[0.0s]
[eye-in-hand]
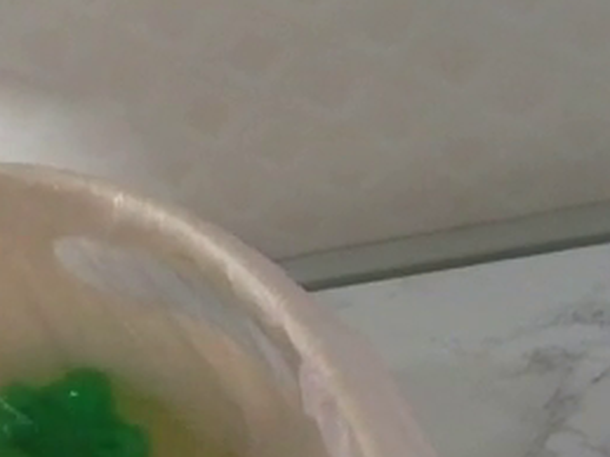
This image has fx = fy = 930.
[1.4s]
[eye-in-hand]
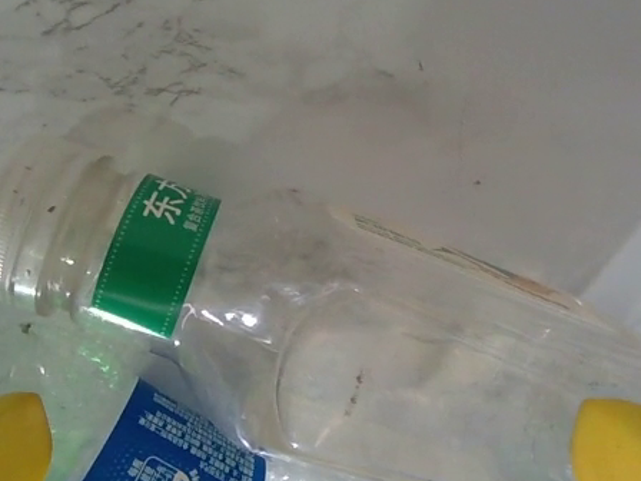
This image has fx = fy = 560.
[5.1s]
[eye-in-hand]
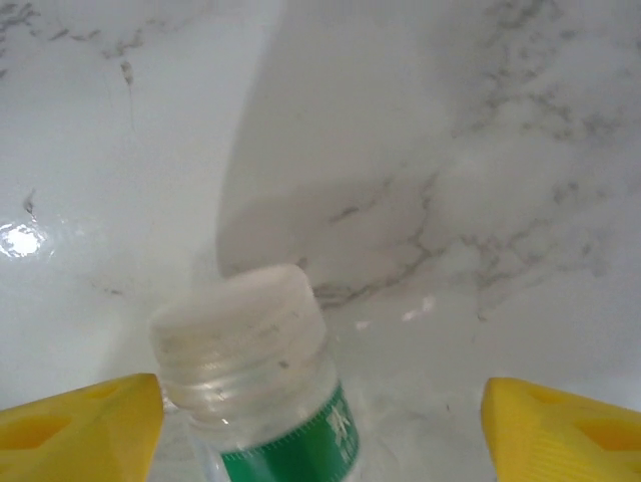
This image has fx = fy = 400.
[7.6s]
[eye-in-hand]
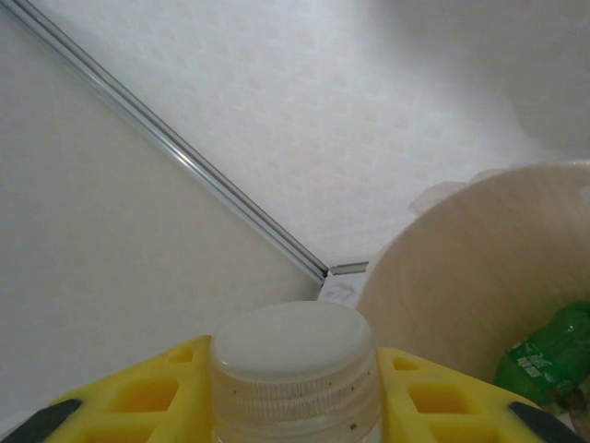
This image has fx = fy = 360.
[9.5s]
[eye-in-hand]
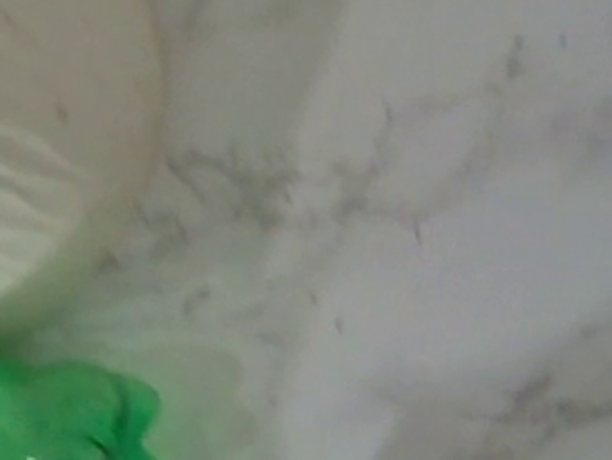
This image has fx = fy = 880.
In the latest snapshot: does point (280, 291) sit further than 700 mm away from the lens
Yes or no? No.
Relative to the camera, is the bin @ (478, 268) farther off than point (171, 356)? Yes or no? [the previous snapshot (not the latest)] Yes.
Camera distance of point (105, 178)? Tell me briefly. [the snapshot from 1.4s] Depth: 125 mm.
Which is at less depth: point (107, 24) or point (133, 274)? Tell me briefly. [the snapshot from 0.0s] Point (133, 274) is the nearer one.
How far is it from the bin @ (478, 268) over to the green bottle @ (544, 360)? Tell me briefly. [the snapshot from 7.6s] Somewhere around 111 mm.
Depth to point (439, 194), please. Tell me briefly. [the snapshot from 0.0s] 568 mm from the camera.
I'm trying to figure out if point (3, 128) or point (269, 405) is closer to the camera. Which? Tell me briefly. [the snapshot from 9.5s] That would be point (3, 128).
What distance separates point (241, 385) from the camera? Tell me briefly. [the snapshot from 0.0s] Its depth is about 268 mm.
